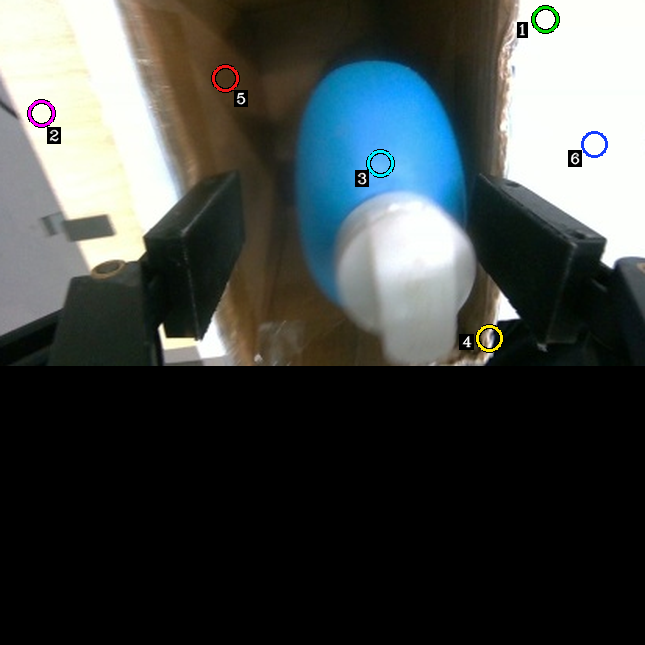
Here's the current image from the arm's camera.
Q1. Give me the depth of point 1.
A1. About 23.4 cm

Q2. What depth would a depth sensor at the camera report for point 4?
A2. About 12.2 cm

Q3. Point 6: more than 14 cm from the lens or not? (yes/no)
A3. Yes

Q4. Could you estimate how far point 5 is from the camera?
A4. About 15.3 cm

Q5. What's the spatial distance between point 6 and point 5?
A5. About 27.9 cm

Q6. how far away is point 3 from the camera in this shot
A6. About 9.5 cm

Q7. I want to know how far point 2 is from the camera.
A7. About 27.3 cm

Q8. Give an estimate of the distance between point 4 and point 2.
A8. About 34.6 cm

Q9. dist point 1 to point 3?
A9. About 22.4 cm

